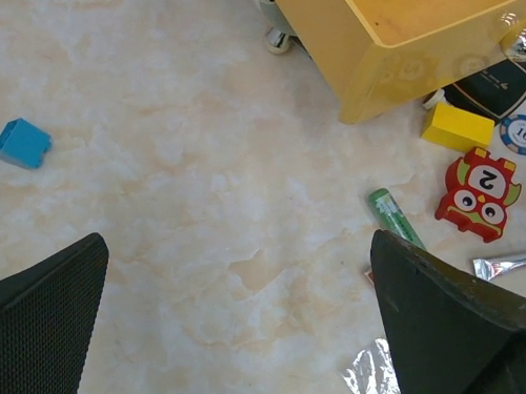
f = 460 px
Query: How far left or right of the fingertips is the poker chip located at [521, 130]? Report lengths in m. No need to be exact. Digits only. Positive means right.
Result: 0.25
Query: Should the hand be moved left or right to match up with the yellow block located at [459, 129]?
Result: right
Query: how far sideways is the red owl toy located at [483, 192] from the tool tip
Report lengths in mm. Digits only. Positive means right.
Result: 196
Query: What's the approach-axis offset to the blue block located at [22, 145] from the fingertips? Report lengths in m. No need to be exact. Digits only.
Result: 0.18
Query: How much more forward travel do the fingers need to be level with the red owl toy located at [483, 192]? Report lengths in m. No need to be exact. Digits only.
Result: 0.15
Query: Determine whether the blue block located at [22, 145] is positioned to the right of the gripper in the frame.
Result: No.
